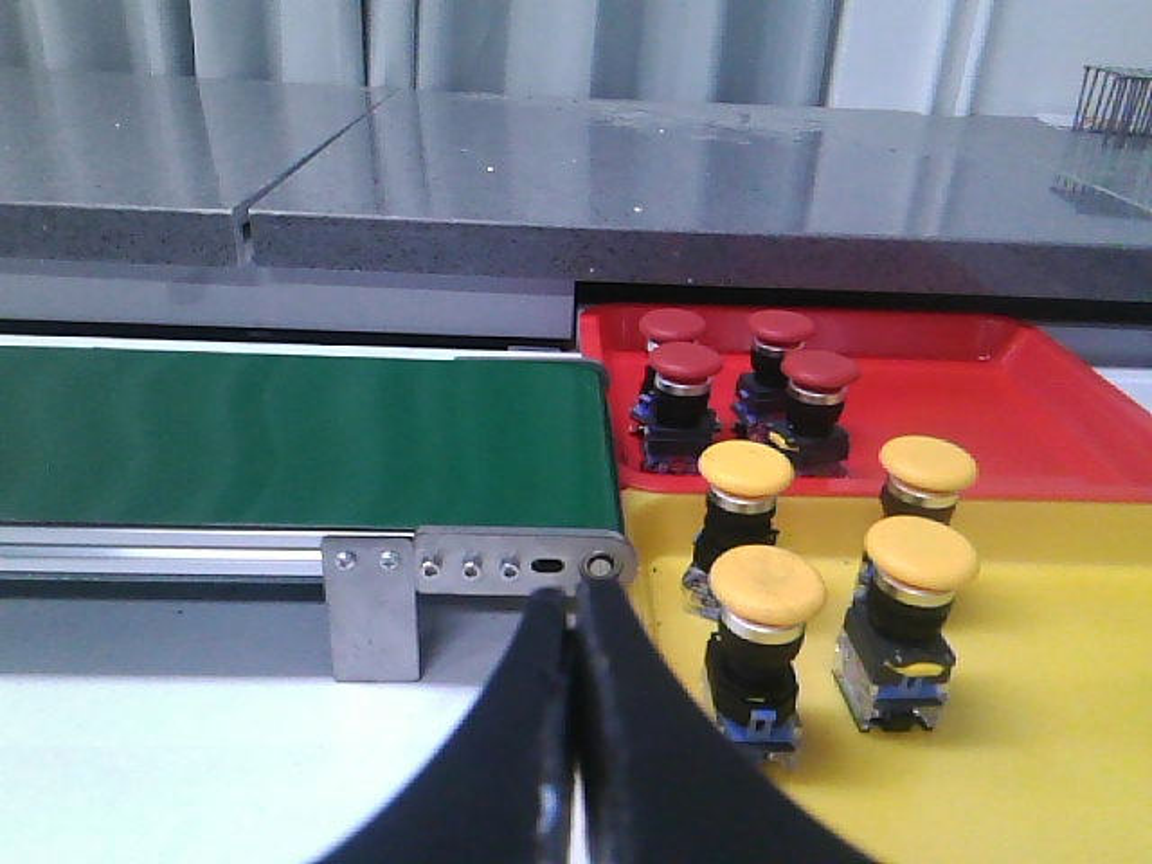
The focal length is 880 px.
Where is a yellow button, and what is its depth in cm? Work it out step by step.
Pixel: (762, 584)
Opposite edges: (709, 574), (824, 597)
Apparent size = √((824 − 709)² + (597 − 574)²) = 117 px
True size ≈ 3.7 cm
Distance = focal length × true size ÷ apparent size = 880 × 3.7 ÷ 117 = 27.8 cm
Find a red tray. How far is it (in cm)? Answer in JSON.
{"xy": [981, 382], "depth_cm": 61.5}
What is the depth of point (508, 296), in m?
0.63
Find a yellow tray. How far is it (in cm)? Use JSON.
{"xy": [1034, 765], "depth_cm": 32.3}
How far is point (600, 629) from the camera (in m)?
0.10
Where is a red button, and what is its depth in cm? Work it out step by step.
Pixel: (814, 369)
Opposite edges: (783, 370), (859, 370)
Apparent size = 859 − 783 = 76 px
True size ≈ 3.7 cm
Distance = focal length × true size ÷ apparent size = 880 × 3.7 ÷ 76 = 42.8 cm
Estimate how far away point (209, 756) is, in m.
0.32
